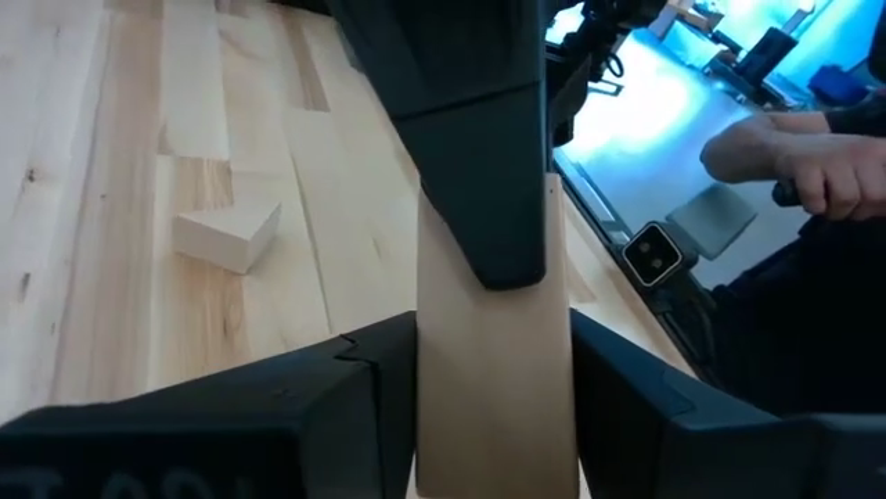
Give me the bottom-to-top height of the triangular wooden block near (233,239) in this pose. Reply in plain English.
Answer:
Its top is 3.0 cm up.
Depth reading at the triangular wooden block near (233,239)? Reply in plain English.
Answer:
Somewhere near 24.1 cm.
